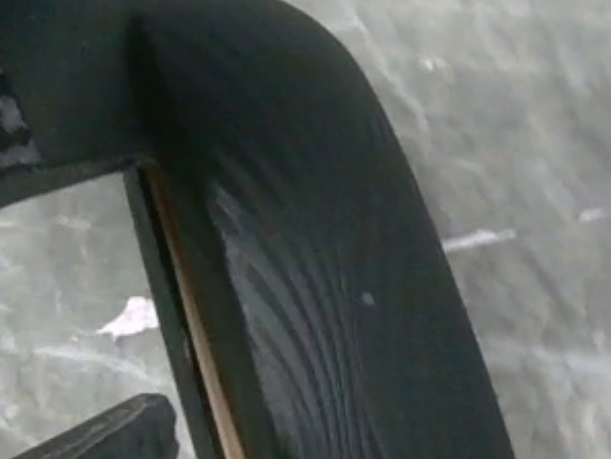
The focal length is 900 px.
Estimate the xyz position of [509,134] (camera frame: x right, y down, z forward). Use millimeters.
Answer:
(52, -24, 225)

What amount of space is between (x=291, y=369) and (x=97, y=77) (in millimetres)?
71

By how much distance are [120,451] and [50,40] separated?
9.2 cm

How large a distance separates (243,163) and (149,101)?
24 millimetres

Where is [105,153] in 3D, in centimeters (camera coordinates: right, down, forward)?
(-3.8, -1.4, 18.5)

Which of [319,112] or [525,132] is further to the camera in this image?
[525,132]

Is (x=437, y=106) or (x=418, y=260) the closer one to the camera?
(x=418, y=260)

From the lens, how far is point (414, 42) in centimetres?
24.0

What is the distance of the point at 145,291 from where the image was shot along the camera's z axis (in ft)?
0.827

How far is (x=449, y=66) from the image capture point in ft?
0.771

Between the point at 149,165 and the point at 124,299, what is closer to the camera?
the point at 149,165

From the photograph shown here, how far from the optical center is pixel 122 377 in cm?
24.9

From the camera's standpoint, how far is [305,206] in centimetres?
18.4

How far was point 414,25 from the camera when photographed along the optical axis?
24.1 cm

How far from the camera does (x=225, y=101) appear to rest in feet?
0.620

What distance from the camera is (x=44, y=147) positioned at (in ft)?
0.589

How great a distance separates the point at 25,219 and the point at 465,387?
0.146 meters
